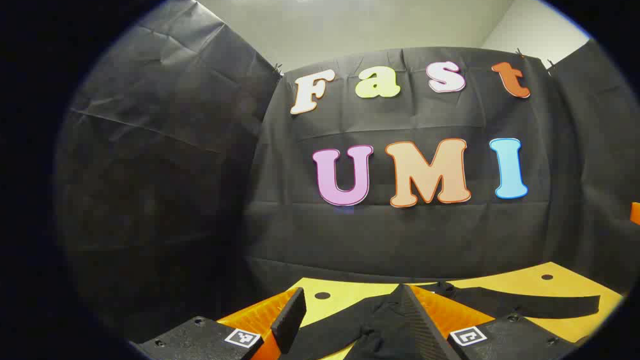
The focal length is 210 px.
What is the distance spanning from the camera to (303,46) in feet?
3.88

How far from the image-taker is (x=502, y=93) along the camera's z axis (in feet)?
1.96

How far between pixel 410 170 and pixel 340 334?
70.9 centimetres

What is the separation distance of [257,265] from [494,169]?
4.106ft

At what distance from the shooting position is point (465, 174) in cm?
65.9

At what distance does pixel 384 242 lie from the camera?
0.76 m

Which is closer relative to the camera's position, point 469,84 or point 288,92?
point 469,84

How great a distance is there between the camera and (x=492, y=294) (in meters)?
0.32

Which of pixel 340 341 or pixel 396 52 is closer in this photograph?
pixel 340 341

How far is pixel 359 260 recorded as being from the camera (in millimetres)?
795

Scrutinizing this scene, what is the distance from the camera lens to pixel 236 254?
0.91 meters

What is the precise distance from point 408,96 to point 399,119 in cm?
16.2

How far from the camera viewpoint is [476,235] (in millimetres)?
585

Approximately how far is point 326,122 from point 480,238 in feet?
3.08

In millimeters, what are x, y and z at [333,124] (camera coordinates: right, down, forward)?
(59, -316, 986)

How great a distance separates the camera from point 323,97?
1.06 metres

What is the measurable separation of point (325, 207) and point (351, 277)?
1.267 ft

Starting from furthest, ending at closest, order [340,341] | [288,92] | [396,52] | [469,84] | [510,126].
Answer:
[288,92] → [396,52] → [469,84] → [510,126] → [340,341]

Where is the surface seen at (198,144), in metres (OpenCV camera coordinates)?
(-0.499, -0.167, 0.706)

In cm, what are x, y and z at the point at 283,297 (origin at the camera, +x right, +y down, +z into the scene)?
(-2.9, 9.2, 12.0)

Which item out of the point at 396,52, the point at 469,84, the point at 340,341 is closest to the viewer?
the point at 340,341

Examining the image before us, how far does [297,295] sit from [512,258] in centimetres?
88.1

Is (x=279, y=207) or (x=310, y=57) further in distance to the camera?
(x=310, y=57)
